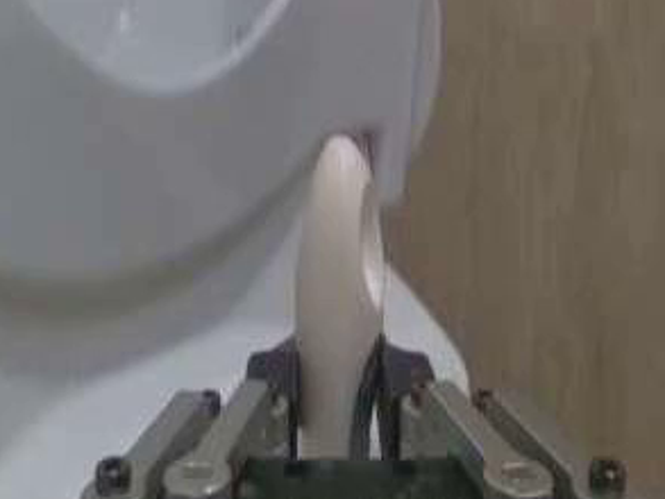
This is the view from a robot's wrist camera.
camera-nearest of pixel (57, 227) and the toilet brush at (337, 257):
the toilet brush at (337, 257)
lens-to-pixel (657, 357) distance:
67 cm
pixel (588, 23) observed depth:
66 cm
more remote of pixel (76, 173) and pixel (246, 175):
pixel (246, 175)
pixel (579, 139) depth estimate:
69 cm
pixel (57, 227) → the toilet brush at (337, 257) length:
16 cm
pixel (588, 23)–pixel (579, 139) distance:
8 cm
